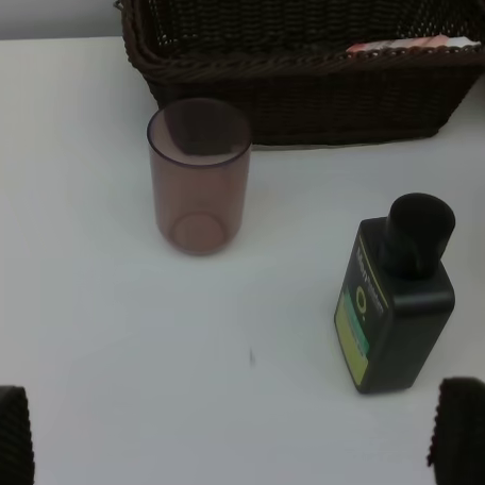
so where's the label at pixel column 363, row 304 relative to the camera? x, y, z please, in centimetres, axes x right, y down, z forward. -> (8.6, 3.4, 37.3)
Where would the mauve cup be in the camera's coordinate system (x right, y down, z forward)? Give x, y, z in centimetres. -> (-1.0, -7.4, 43.7)
